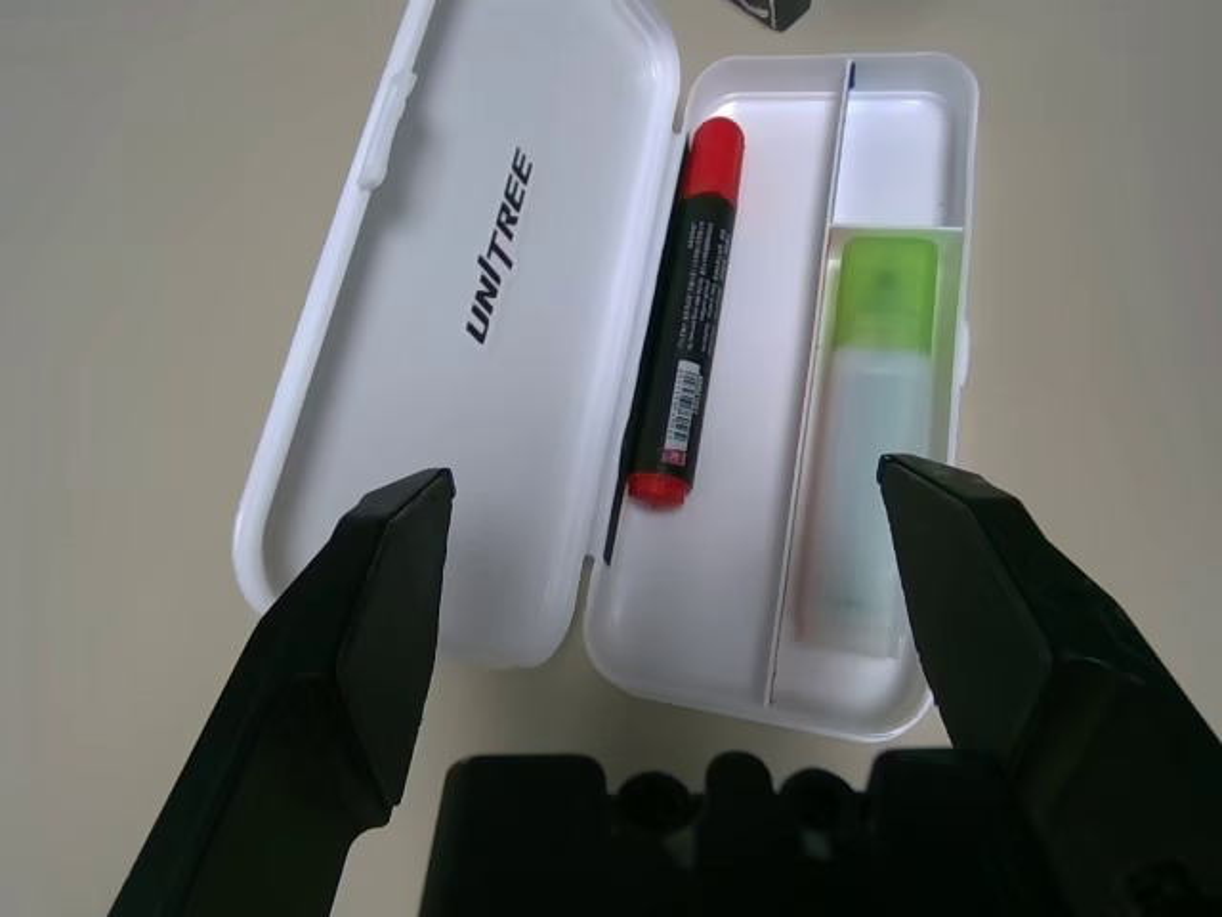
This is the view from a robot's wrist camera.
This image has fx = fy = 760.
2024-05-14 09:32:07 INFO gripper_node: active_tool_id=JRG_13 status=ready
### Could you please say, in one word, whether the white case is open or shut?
Open

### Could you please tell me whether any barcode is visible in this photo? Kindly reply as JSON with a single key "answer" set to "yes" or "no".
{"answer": "yes"}

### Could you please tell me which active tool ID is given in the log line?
The active tool ID is JRG_13.

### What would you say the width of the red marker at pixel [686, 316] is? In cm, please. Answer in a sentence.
Measured across, the red marker at pixel [686, 316] comes to 1.8 cm.

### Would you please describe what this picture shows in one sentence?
A white plastic case on a plain beige surface holds a black-and-red marker and a translucent item with a green cap, with dark gripper fingers reaching in from the bottom of the view.

